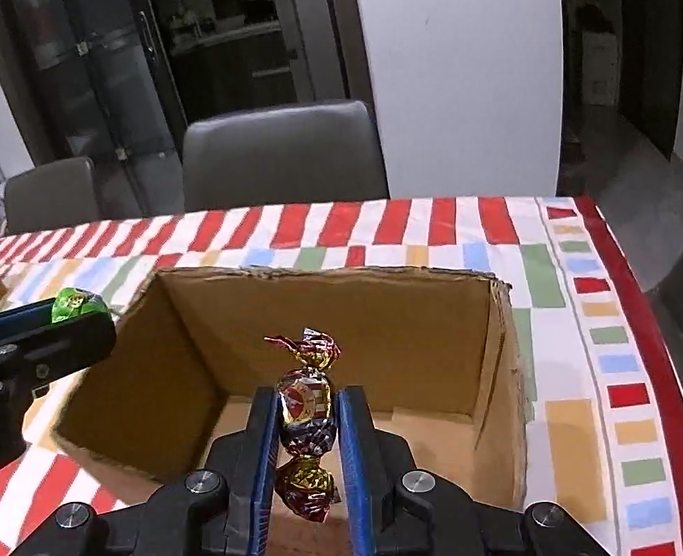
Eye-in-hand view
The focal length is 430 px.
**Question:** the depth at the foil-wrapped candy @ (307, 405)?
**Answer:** 0.111m

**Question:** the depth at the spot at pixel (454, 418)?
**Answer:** 0.319m

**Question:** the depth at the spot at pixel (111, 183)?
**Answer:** 1.755m

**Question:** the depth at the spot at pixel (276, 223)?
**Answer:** 0.603m

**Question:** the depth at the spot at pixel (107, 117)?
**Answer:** 1.523m

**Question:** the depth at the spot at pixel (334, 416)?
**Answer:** 0.112m

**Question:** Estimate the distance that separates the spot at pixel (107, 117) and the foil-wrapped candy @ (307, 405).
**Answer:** 1.846m

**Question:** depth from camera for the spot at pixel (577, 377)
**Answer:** 0.334m

